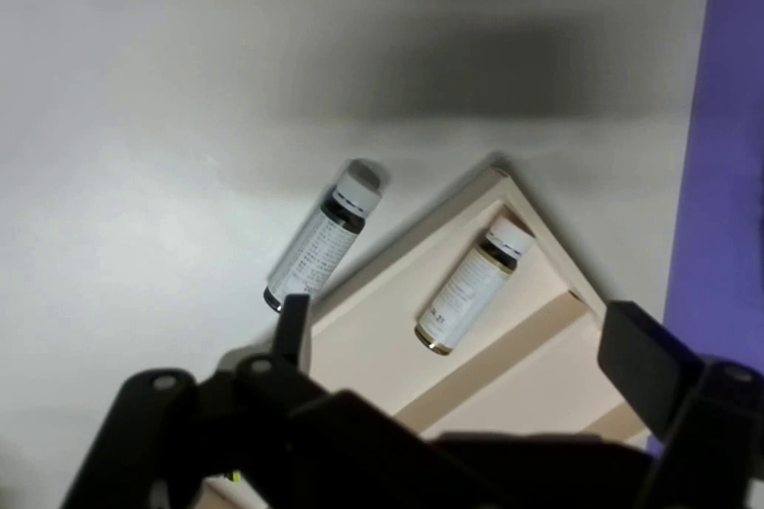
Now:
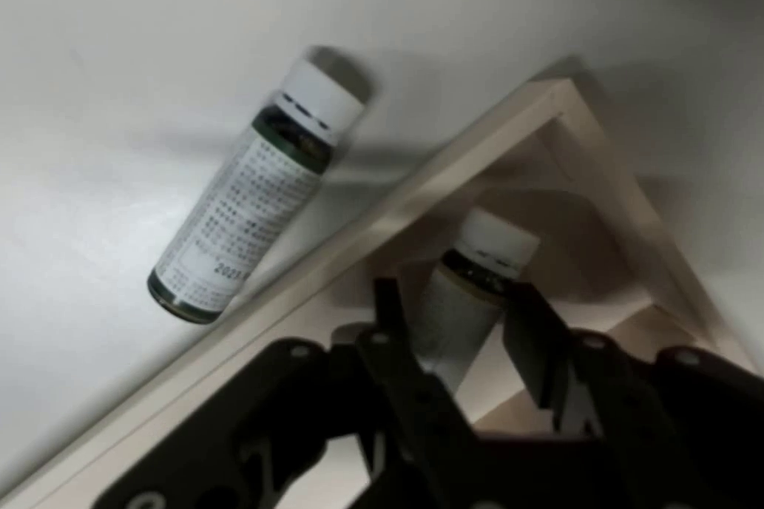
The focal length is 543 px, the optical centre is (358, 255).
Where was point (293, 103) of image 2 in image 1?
[344, 198]
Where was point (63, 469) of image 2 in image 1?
hidden
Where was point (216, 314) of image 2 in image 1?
hidden
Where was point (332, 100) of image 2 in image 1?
[364, 197]
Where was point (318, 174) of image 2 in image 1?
[357, 234]
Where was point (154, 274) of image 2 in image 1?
[267, 291]
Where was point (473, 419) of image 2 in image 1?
[454, 364]
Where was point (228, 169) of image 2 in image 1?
[309, 233]
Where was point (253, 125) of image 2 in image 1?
[322, 209]
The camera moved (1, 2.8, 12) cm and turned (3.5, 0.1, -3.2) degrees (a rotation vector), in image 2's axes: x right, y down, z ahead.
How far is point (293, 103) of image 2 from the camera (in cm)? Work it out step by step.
Same point in image 1: (344, 198)
Lens distortion: small
Without the rotation = (344, 198) rotated by (-3.5, -0.1, 3.2) degrees = (345, 231)
Shift in y = 231 − 103 = 128 px
Pixels from centre = 231 − 255 = -24 px
Depth = (focal length × move down − pixels from centre × move ahead) / shift = (543 × 2.8 − (-24) × 12) / 128 = (1520.4 − (-288)) / 128 = 1808.4 / 128 = 14.1 cm
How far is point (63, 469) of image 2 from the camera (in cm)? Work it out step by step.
Same point in image 1: hidden, so can't triangulate
Estimated depth ≈ 17.1 cm
